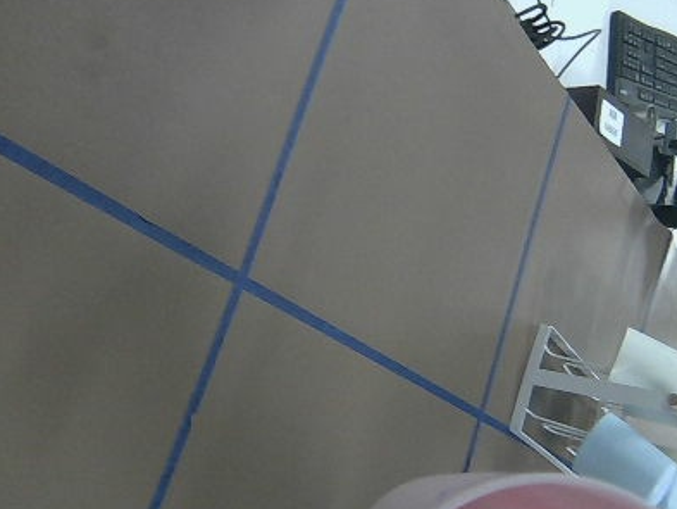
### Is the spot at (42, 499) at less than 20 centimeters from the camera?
No

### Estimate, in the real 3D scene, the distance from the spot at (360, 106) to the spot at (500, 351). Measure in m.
Around 0.351 meters.

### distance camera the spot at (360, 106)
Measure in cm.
It's 67.5 centimeters away.

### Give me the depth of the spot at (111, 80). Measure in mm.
Depth: 487 millimeters.

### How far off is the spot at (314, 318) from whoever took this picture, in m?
Somewhere near 0.647 meters.

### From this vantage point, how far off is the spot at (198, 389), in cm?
About 55.9 centimeters.

